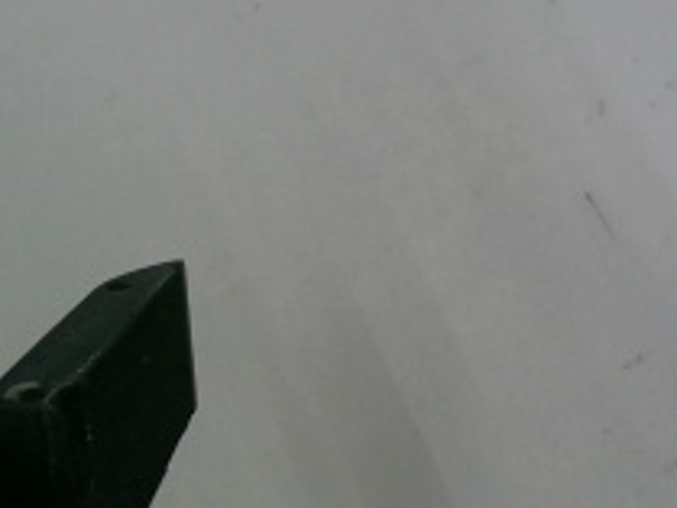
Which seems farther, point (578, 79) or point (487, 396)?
point (578, 79)

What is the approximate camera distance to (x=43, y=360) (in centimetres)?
7.5

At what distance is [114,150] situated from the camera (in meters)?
0.20

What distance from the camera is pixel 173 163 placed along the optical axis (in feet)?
0.64

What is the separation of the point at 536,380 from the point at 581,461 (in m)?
0.02

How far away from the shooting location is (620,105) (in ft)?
0.63

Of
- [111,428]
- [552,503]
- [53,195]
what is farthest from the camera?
[53,195]

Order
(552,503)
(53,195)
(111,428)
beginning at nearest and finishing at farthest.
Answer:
1. (111,428)
2. (552,503)
3. (53,195)

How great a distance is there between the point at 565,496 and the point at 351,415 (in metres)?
0.06

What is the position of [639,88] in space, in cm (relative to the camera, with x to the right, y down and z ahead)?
(8.5, -4.6, 19.4)

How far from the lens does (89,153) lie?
0.20 meters

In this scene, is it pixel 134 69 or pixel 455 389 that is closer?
pixel 455 389

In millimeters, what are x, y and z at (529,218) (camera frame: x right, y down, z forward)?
(51, -9, 185)

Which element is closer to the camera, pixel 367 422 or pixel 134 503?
pixel 134 503

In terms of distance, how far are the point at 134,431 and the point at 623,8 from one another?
184 millimetres

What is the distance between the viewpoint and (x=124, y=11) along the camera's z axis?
206mm

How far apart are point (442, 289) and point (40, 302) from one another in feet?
0.34

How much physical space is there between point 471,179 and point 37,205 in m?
0.12

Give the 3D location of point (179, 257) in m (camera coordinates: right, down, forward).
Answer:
(-0.041, 0.001, 0.187)

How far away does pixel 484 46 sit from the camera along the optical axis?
199mm

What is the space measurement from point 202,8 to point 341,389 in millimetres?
116

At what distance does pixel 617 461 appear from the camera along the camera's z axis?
0.17m

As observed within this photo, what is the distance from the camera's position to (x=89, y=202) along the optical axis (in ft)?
0.63
